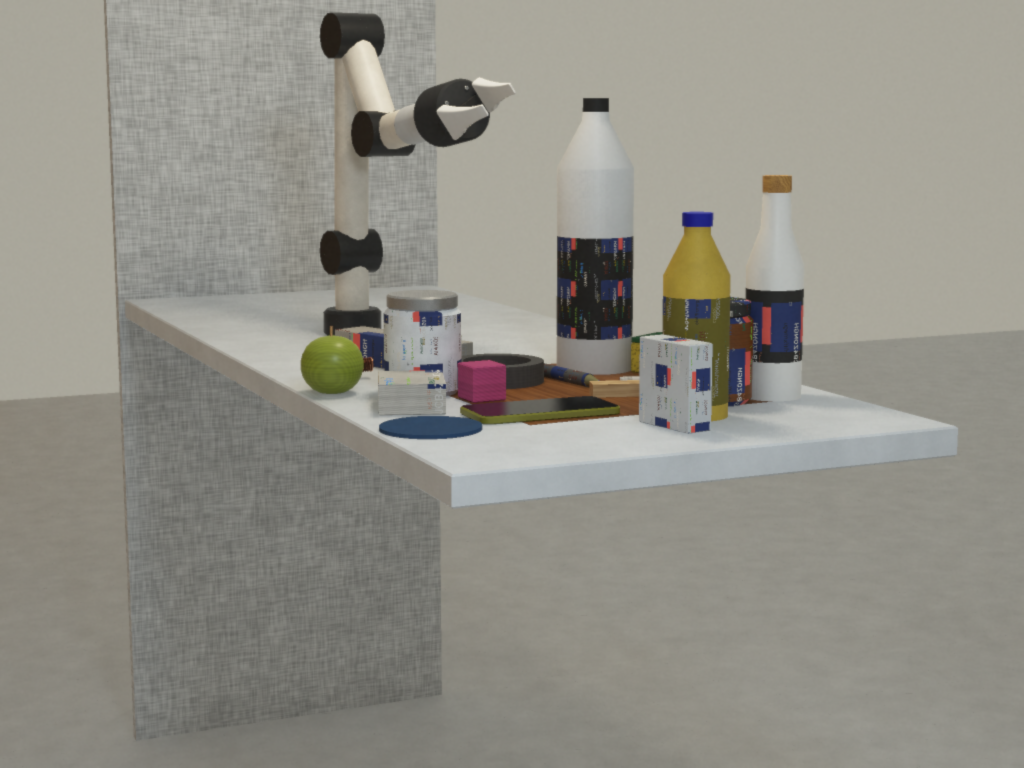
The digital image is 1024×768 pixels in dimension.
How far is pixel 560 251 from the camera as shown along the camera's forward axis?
1931 mm

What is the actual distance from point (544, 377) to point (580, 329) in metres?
0.070

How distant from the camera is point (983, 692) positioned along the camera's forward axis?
301.1 cm

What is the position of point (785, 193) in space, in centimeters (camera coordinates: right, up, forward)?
(28.0, 19.5, 173.5)

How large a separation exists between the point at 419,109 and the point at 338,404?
0.447 meters

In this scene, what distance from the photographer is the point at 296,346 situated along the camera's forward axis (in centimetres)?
215.9

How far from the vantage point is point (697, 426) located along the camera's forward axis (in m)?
1.588

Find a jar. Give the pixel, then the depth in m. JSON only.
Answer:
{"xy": [423, 333], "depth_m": 1.760}

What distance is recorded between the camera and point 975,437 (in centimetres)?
529.9

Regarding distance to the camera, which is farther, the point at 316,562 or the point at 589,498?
the point at 589,498

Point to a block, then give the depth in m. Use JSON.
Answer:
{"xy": [614, 388], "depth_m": 1.780}

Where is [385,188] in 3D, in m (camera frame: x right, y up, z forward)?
(-0.211, 0.326, 2.822)

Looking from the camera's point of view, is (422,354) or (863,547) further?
(863,547)

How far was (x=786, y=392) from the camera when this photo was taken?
1753 mm

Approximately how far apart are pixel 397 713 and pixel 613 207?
130.7cm

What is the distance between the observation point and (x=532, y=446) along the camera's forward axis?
1.527 m

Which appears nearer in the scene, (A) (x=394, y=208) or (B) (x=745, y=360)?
(B) (x=745, y=360)

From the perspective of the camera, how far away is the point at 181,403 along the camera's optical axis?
2.738 m

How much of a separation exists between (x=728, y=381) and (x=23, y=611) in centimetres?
226.3
